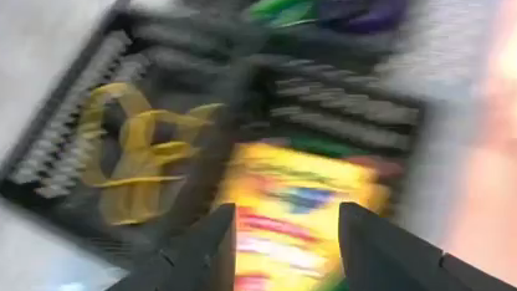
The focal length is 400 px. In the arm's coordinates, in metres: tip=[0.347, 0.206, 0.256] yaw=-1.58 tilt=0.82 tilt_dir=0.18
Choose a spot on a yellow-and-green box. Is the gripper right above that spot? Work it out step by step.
Yellow-and-green box: at (290, 224)
Spot straight below the gripper: (315, 274)
Error right in the picture ≈ -0.012 m
Error up in the picture ≈ 0.026 m
Picture right, in the arm's axes = (cos(yaw), sin(yaw)) = (cos(-1.58), sin(-1.58)) = (-0.009, -1.000)
Picture up, in the arm's axes = (-sin(yaw), cos(yaw)) = (1.000, -0.009)
Move = error right · picture right + error up · picture up = -0.012 · (-0.009, -1.000) + 0.026 · (1.000, -0.009) = (0.026, 0.012) m
New position = tip + move = (0.347, 0.206) + (0.026, 0.012) = (0.373, 0.218) m
Length of the move = √(0.026² + 0.012²) = 0.029 m
Lined up (within 0.02 m)? 0.029 ≥ 0.02, so no
